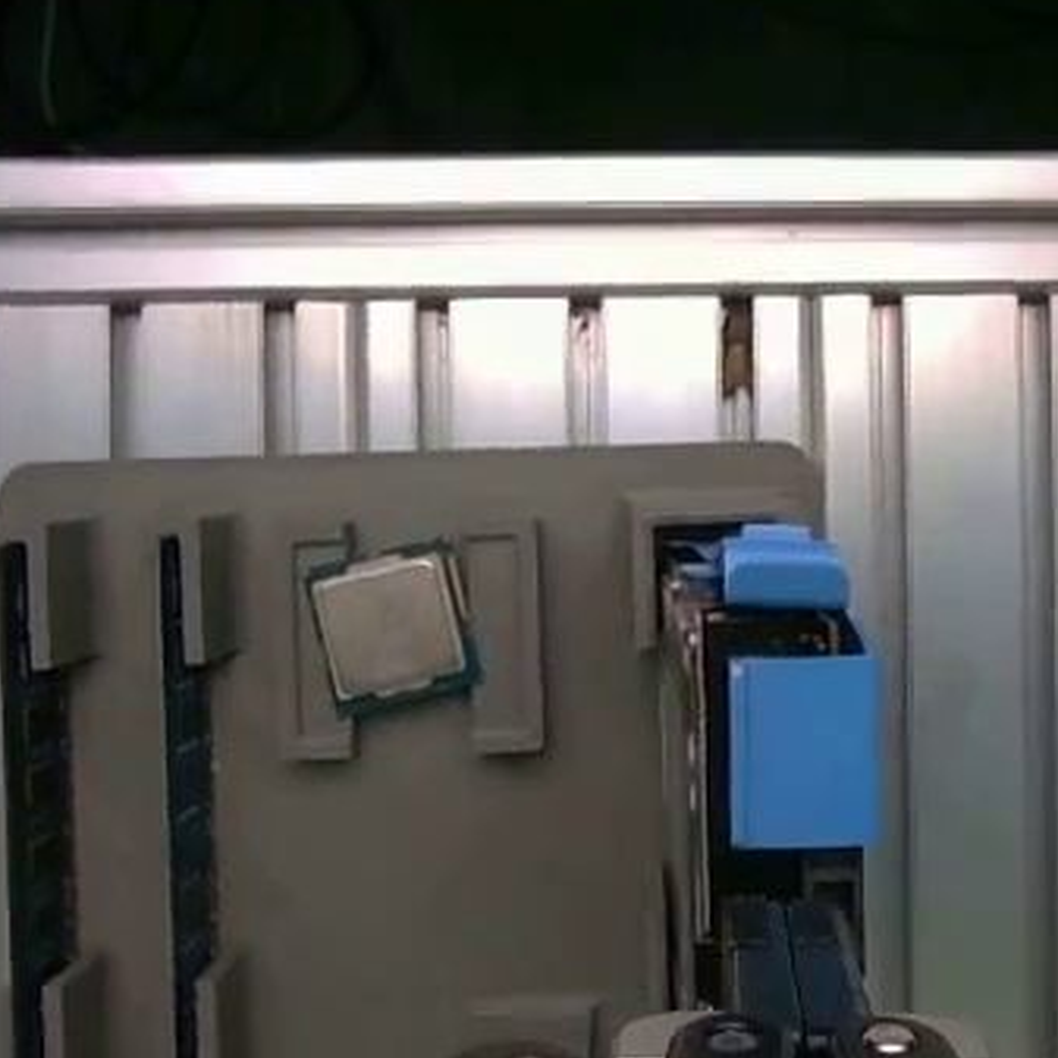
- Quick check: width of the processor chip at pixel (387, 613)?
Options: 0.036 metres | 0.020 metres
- 0.036 metres
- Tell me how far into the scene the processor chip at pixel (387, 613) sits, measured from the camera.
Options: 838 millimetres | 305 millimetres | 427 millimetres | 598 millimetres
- 305 millimetres
